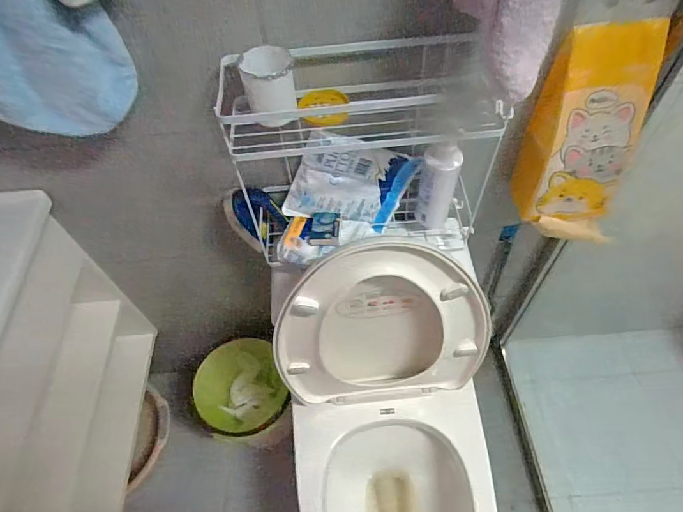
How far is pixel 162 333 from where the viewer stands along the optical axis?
3.755 feet

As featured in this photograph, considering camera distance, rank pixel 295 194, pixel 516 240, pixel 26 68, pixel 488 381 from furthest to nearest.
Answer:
pixel 488 381
pixel 516 240
pixel 295 194
pixel 26 68

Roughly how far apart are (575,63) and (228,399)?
110.8cm

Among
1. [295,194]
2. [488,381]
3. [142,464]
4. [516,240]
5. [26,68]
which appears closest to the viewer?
[26,68]

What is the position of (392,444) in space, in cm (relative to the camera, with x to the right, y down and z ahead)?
(12.9, 47.4, 109.9)

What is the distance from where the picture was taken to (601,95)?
0.589 metres

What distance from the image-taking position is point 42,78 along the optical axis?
51.5cm

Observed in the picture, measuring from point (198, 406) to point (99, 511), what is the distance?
33.1 cm

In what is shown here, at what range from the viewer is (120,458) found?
947mm

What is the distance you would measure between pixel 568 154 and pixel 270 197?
1.521 feet

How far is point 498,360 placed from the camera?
1.338 metres

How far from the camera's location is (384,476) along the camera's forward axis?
106.6 cm

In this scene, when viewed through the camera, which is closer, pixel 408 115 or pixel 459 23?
pixel 459 23

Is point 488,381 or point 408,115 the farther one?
point 488,381

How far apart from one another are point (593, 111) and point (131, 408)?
1.069 m

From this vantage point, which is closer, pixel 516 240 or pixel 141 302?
pixel 516 240

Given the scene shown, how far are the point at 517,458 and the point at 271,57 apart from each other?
120.6cm

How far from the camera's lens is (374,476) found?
106.2 centimetres

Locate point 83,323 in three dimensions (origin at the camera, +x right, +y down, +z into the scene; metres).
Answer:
(-0.514, 0.134, 0.871)

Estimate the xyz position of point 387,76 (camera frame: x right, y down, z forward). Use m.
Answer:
(0.061, -0.242, 0.589)

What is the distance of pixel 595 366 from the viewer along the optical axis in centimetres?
121.4

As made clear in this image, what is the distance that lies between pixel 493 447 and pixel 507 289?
1.702ft

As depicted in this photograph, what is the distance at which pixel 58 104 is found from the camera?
54.4 cm
